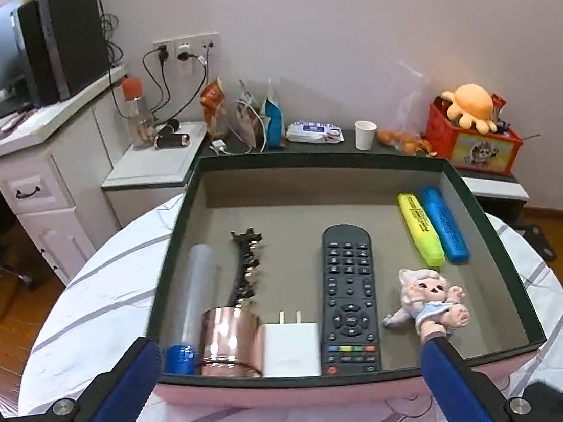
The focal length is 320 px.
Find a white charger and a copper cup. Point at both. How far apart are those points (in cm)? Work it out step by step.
White charger: at (291, 345), depth ≈ 20.9 cm
Copper cup: at (232, 349), depth ≈ 18.7 cm
Offset in the image plane ≈ 3.7 cm
Depth offset = 20.9 − 18.7 = 2.2 cm
Total distance = √(offset in the image plane² + depth offset²) = √(3.7² + 2.2²) = 4.3 cm
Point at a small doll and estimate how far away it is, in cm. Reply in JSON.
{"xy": [436, 310], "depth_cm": 19.9}
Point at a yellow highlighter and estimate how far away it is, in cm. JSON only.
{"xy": [419, 224], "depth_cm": 29.9}
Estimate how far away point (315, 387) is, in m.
0.169
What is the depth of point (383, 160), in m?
0.322
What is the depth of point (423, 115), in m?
1.005
